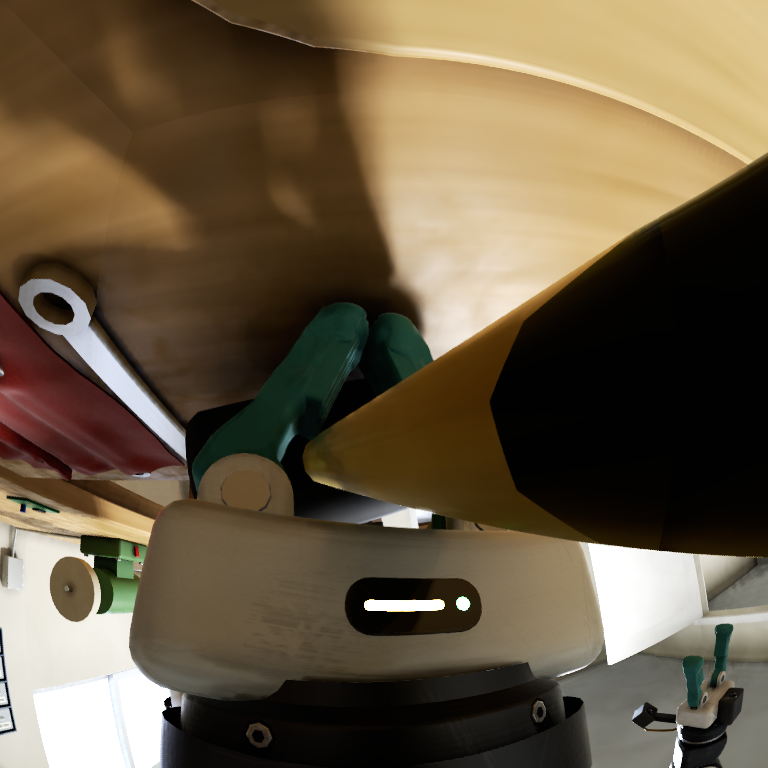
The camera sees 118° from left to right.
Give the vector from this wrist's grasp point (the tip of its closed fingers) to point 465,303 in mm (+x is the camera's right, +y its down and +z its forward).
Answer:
(36, -12, 7)

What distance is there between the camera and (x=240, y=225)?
0.088 meters

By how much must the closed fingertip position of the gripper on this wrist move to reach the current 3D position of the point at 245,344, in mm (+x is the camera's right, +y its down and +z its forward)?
(-46, 2, 12)

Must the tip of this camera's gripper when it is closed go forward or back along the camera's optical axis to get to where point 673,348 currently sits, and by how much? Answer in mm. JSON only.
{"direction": "back", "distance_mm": 95}

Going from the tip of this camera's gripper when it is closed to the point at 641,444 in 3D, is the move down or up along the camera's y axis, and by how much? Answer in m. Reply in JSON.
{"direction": "down", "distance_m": 0.023}

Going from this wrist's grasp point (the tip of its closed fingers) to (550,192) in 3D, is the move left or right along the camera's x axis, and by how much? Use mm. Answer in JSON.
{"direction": "right", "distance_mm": 54}

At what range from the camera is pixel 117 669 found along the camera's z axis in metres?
0.946

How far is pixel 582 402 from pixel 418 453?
0.076 ft

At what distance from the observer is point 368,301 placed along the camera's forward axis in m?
0.123

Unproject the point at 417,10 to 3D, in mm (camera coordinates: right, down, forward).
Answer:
(6, -62, 39)

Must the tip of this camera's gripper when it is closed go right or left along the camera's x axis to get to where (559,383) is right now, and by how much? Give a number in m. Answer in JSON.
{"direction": "right", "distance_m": 0.028}

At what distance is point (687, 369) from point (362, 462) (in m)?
0.038

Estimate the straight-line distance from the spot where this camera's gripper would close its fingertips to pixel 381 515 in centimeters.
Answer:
6.9

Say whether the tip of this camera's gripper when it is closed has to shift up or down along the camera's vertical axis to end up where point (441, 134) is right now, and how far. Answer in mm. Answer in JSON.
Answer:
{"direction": "up", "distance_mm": 41}

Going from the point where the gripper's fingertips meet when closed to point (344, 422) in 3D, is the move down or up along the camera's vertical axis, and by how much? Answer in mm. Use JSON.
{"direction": "down", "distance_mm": 23}

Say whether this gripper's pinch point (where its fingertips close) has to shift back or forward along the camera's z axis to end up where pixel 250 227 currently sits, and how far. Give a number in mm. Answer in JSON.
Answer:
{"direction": "back", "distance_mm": 33}

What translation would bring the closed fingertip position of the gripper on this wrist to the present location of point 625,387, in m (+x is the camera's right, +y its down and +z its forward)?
(0.032, 0.017, -0.089)

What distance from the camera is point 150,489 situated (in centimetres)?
167.1

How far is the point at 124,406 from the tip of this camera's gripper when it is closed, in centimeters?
13.6

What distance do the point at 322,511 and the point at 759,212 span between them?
0.127m
